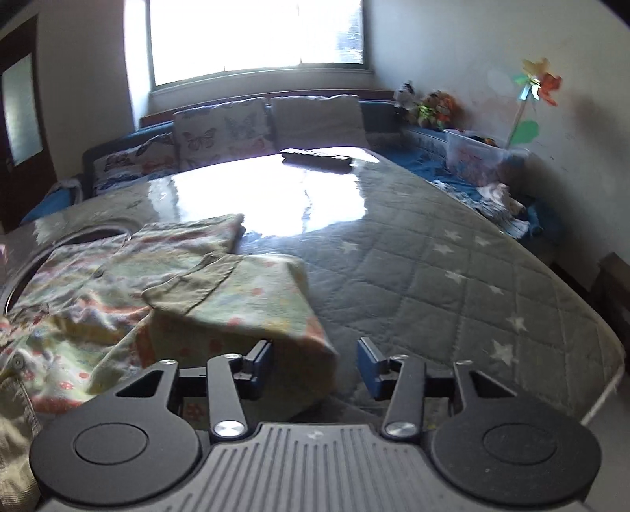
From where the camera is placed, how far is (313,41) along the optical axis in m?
2.156

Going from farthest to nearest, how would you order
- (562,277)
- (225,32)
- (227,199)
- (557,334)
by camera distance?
1. (225,32)
2. (562,277)
3. (227,199)
4. (557,334)

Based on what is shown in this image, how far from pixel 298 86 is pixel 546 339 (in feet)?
9.050

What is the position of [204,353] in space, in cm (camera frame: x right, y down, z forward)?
(-6.0, 4.4, 14.7)

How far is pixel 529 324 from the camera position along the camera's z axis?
195 millimetres

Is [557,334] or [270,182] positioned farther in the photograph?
[270,182]

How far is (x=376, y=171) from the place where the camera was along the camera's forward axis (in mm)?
505

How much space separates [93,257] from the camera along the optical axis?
1.021ft

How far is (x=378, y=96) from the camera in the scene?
2.134m

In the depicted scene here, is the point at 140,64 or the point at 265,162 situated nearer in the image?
the point at 265,162

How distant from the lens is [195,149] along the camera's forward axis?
1580 mm

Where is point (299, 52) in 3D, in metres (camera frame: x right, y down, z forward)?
(-0.151, -2.083, 2.189)

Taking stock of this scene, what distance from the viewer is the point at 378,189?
42.7 cm

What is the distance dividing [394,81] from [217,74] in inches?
62.43

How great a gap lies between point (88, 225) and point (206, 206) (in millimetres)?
244

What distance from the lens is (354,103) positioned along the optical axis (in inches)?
67.86

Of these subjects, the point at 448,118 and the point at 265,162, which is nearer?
the point at 265,162

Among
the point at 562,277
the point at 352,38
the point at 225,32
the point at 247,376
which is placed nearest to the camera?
the point at 247,376

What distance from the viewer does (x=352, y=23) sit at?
2.111 metres

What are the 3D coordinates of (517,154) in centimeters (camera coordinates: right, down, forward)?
(95.6, -56.1, 105.7)

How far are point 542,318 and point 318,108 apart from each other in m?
1.842

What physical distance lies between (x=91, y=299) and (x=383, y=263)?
0.292m

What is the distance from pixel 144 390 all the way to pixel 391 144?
2144 mm
